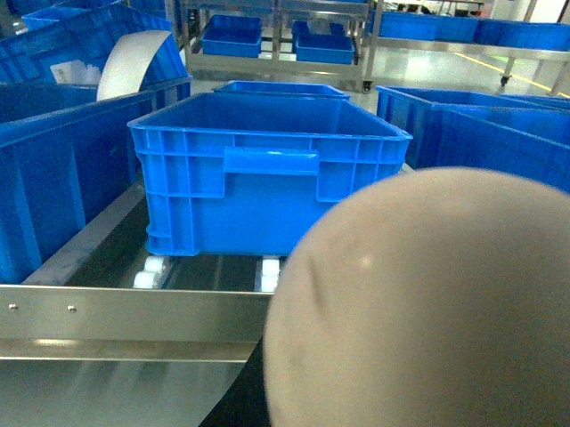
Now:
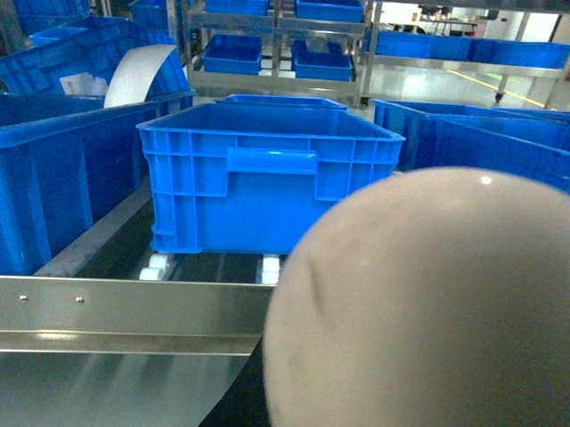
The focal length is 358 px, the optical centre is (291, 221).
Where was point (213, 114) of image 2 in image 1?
[210, 106]
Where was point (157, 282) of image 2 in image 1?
[151, 290]
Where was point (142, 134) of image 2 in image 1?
[133, 133]
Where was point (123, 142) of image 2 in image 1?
[116, 136]
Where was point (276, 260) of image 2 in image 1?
[276, 262]
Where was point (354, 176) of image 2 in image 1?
[357, 176]
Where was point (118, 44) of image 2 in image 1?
[111, 29]
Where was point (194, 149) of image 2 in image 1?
[189, 149]
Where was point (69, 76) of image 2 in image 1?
[59, 64]
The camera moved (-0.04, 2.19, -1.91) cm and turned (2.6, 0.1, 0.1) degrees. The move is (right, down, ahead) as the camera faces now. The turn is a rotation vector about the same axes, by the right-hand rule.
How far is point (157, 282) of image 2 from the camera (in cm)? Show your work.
Same point in image 1: (151, 290)
Lens distortion: small
With the camera's turn undone = (151, 290) rotated by (-2.6, -0.1, -0.1) degrees = (149, 307)
Shift in y = 307 - 282 = 25 px
Pixels from centre = 307 - 221 = 86 px
Depth = (focal length * move down - pixels from centre * move ahead) / shift = (358 * 2.19 - 86 * (-1.91)) / 25 = (784.02 - (-164.26)) / 25 = 948.28 / 25 = 37.9 cm
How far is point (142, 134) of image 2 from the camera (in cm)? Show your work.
Same point in image 1: (133, 133)
Lens distortion: small
With the camera's turn undone = (133, 133) rotated by (-2.6, -0.1, -0.1) degrees = (134, 150)
Shift in y = 150 - 134 = 16 px
Pixels from centre = 150 - 221 = -71 px
Depth = (focal length * move down - pixels from centre * move ahead) / shift = (358 * 2.19 - (-71) * (-1.91)) / 16 = (784.02 - 135.61) / 16 = 648.41 / 16 = 40.5 cm
